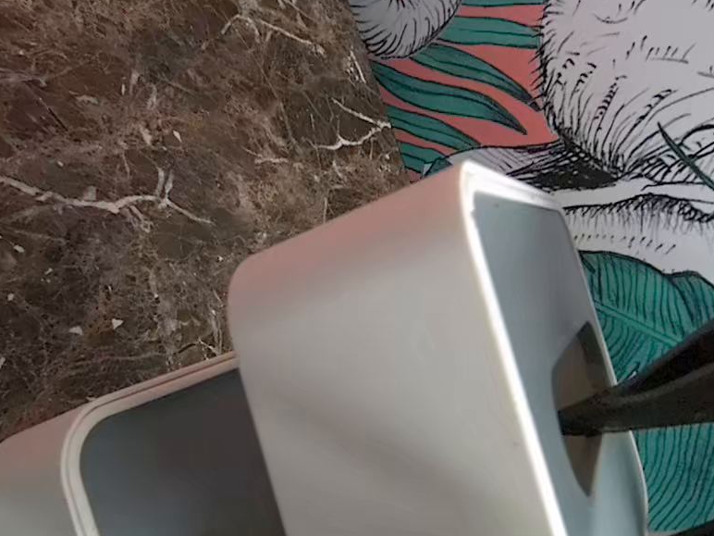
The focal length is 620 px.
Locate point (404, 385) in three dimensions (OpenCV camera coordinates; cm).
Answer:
(0.9, 2.1, 11.6)

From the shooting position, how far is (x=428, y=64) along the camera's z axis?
2.777 feet

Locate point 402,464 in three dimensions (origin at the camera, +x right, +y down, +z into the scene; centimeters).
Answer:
(0.9, 3.6, 11.8)

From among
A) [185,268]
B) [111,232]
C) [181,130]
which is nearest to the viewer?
[111,232]

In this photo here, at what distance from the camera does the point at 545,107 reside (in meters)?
0.771

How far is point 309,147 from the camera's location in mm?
635

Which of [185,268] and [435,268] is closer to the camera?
[435,268]

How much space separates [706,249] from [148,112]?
23.05 inches

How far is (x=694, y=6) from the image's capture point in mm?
678

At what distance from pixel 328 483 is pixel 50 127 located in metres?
0.364

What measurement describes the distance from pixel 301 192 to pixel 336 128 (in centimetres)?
11.8

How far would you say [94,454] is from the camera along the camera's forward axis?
16.9 cm

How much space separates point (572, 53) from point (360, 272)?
715 mm

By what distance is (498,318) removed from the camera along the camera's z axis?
10.9 cm

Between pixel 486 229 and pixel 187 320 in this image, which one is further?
pixel 187 320

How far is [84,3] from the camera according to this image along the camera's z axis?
0.465 m

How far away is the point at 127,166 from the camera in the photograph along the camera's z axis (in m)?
0.446

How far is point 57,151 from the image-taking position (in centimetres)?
40.4

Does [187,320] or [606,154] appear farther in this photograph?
[606,154]

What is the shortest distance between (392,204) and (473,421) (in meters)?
0.042

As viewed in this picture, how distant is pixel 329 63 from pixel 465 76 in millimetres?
196

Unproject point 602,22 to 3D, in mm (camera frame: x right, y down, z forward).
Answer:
(275, -254, 729)

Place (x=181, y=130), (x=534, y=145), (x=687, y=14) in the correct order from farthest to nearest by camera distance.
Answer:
1. (x=534, y=145)
2. (x=687, y=14)
3. (x=181, y=130)
